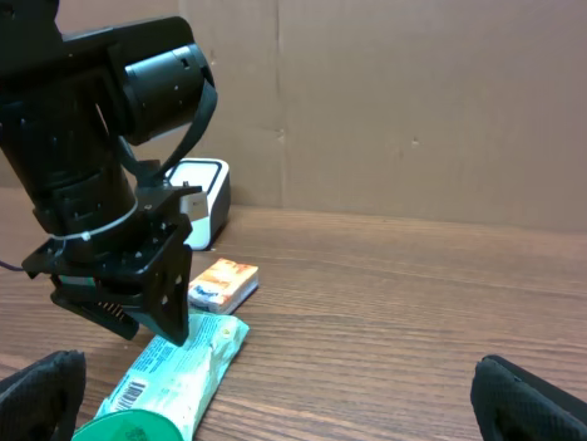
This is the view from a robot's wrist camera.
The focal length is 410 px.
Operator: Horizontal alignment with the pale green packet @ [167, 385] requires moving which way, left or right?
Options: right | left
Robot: left
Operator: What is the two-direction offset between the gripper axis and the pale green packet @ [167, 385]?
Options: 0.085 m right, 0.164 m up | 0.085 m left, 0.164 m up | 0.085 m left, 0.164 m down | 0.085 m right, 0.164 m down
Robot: 0.085 m left, 0.164 m down
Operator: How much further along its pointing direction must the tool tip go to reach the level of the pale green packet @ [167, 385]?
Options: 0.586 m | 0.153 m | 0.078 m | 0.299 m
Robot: 0.153 m
